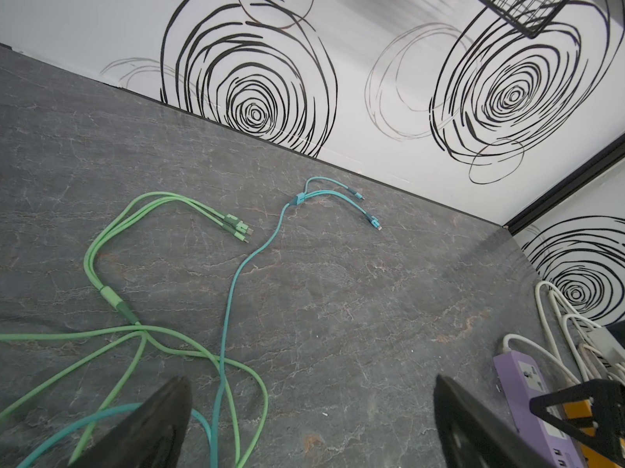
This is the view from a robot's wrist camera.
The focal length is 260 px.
1. How far is pixel <287, 244> from me, looking through this camera? Use inches. Just the number.
14
2. depth from camera for pixel <159, 375>
Use inches. Just the number.
9
3. Pixel <195, 45> or pixel <6, 178>, which one's closer?
pixel <6, 178>
4. Pick the farther one: pixel <154, 185> or pixel <213, 380>.
pixel <154, 185>
5. distance camera pixel <405, 363>
Use inches. Just the number.
13
